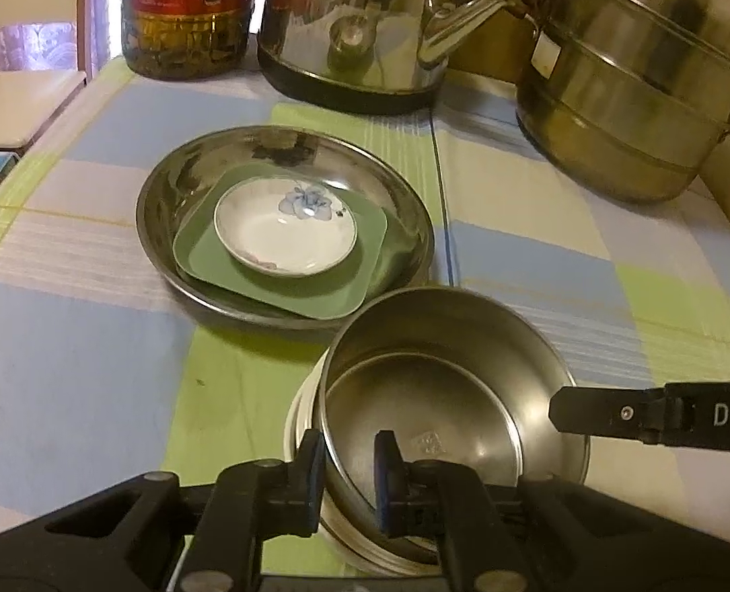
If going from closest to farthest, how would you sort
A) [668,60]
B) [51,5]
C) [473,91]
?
[668,60]
[473,91]
[51,5]

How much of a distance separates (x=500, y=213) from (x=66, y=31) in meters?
1.642

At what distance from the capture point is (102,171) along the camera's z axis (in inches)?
14.93

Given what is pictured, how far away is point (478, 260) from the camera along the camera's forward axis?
403 mm

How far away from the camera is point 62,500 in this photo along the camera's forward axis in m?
0.213

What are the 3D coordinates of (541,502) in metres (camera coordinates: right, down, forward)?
(0.033, 0.038, 0.083)

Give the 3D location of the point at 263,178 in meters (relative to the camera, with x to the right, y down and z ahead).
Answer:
(-0.078, -0.092, 0.378)

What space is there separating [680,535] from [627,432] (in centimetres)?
9.4

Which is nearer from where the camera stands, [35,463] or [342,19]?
[35,463]

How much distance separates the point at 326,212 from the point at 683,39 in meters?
0.389

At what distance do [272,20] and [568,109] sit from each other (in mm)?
332

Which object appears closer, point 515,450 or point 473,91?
point 515,450

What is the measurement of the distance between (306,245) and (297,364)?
0.326 ft

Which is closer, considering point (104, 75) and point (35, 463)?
point (35, 463)

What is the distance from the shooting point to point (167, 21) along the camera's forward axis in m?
0.438

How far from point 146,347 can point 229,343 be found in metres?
0.053

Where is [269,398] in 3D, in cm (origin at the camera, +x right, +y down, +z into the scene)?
(-5.6, 6.0, 28.6)

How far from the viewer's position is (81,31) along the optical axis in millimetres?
1052

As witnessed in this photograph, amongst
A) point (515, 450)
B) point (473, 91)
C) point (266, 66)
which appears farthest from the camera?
point (473, 91)

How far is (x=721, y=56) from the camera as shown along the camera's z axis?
0.364 m

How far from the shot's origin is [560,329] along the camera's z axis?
1.221 feet

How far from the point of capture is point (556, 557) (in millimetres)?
69

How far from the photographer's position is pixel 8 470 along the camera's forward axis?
0.212 metres
